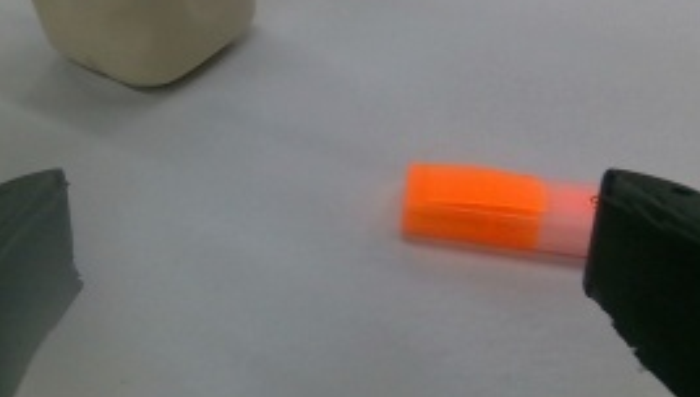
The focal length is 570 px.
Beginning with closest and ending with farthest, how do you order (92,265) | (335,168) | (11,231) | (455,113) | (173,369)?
(11,231)
(173,369)
(92,265)
(335,168)
(455,113)

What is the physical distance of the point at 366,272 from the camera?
0.570ft

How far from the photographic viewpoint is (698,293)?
80 millimetres

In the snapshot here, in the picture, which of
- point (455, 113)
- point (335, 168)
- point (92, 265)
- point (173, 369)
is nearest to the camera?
point (173, 369)

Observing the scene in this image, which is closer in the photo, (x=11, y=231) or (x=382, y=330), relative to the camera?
(x=11, y=231)

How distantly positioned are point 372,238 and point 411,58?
0.105 meters

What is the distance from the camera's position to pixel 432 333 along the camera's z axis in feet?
0.528

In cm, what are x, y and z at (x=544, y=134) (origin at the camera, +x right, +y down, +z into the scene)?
(7.1, -2.4, 22.0)

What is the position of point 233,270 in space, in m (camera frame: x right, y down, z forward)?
(-0.036, 0.022, 0.172)

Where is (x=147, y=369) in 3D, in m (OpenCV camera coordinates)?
(-0.054, 0.046, 0.149)

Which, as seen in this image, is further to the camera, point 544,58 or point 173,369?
point 544,58

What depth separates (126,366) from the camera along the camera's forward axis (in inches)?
5.85

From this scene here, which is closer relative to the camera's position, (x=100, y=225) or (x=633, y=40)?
(x=100, y=225)

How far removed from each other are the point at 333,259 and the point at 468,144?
0.073m

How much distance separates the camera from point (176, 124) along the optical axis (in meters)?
0.218

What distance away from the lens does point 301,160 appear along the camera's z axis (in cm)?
20.6

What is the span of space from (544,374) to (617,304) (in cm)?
6.7

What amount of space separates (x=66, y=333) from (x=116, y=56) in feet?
0.375

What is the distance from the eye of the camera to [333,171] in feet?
0.666

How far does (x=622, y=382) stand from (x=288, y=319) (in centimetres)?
8.6

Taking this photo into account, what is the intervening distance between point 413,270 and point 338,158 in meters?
0.054

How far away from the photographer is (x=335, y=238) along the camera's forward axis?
0.597ft

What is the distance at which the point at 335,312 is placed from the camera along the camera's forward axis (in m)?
0.164
